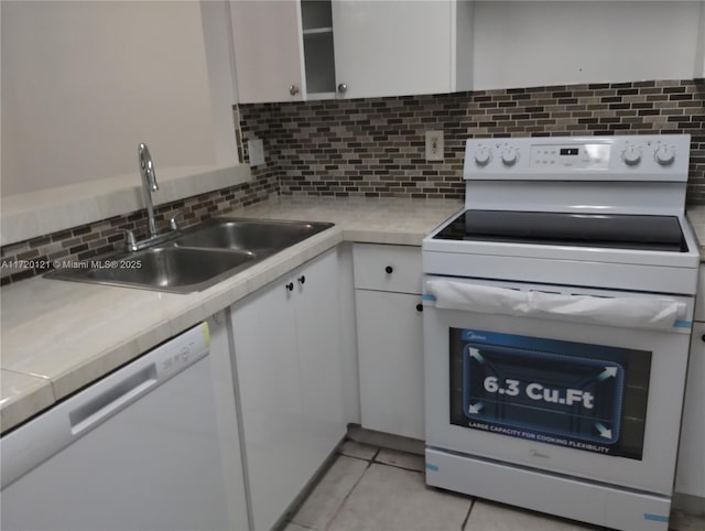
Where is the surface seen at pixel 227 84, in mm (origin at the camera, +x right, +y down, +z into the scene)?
(-492, -713, 2250)

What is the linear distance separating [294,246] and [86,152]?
2057 mm

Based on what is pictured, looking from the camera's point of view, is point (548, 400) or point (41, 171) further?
point (41, 171)

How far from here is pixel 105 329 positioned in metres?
1.17

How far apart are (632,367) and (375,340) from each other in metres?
0.84

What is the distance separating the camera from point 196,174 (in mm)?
2092

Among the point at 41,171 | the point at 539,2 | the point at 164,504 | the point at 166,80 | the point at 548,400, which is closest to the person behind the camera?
the point at 164,504

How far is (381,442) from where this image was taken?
2248 millimetres

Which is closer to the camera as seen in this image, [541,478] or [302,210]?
[541,478]

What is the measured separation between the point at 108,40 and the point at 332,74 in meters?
1.40

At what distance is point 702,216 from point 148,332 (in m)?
1.69

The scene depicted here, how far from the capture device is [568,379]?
1659 millimetres

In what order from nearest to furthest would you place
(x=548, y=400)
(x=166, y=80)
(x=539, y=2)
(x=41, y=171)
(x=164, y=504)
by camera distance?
1. (x=164, y=504)
2. (x=548, y=400)
3. (x=539, y=2)
4. (x=166, y=80)
5. (x=41, y=171)

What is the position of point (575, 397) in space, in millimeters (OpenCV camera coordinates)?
(648, 382, 1660)

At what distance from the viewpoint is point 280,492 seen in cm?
175

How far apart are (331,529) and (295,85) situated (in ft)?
5.05

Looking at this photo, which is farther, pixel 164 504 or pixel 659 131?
pixel 659 131

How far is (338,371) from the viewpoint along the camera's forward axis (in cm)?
208

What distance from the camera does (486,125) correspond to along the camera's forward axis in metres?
2.19

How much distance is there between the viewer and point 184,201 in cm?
207

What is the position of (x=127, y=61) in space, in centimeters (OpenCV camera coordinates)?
(-116, -105, 295)

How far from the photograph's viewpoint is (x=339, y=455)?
2215 mm

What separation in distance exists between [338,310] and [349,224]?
31cm
